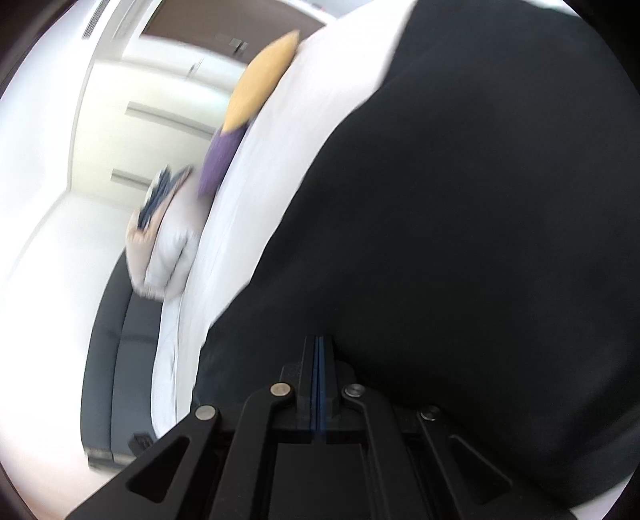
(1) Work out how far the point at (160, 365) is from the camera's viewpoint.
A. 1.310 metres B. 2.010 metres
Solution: A
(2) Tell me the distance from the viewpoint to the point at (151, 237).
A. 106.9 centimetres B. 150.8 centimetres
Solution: A
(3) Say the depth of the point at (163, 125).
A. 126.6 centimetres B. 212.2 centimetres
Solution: B
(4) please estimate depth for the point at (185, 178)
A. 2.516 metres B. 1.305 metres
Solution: B
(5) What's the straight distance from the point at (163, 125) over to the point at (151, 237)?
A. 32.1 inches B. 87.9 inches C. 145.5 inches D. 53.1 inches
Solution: B
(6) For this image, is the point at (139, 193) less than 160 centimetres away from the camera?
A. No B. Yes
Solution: A
